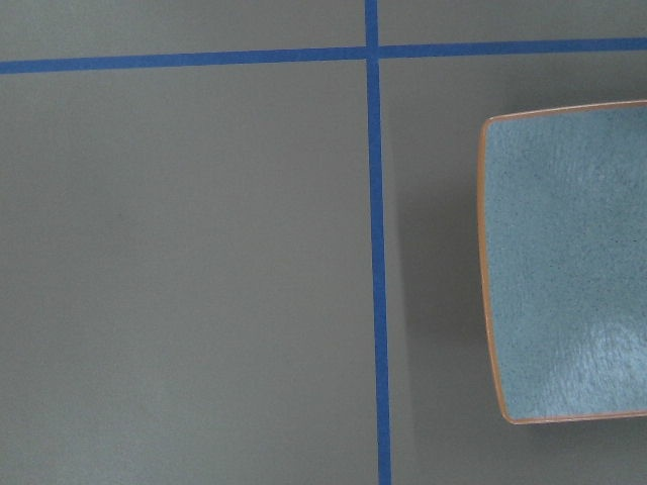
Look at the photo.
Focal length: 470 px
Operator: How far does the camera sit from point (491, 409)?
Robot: around 38.1cm
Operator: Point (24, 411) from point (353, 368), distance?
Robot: around 27.5cm
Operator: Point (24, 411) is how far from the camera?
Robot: around 38.8cm
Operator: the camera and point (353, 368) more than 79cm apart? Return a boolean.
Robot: false
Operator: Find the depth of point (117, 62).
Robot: around 38.1cm
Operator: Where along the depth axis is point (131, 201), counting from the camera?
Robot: around 38.3cm
